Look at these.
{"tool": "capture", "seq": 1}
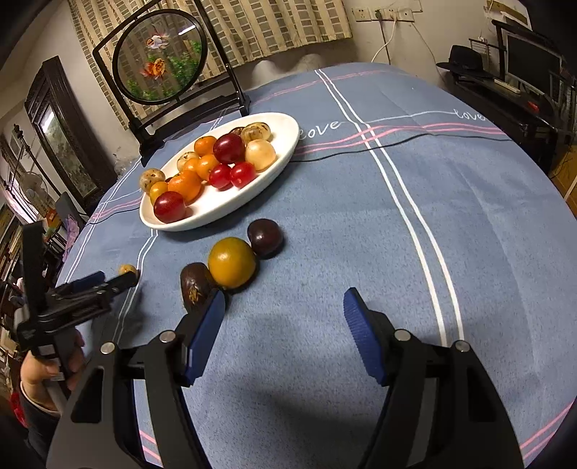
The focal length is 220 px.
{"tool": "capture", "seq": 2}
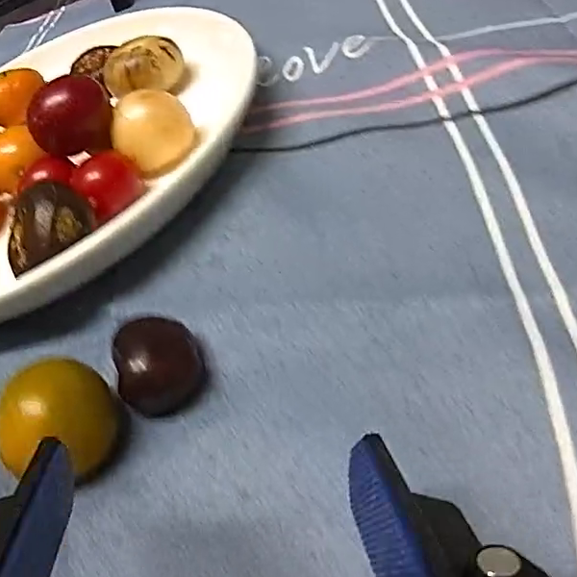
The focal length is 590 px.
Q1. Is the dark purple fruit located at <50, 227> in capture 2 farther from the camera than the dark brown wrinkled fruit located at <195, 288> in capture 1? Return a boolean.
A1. True

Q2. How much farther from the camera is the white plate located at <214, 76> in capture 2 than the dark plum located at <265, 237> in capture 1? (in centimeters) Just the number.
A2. 12.2

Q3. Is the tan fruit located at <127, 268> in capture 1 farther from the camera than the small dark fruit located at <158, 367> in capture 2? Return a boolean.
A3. True

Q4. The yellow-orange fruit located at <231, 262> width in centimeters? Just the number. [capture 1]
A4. 3.6

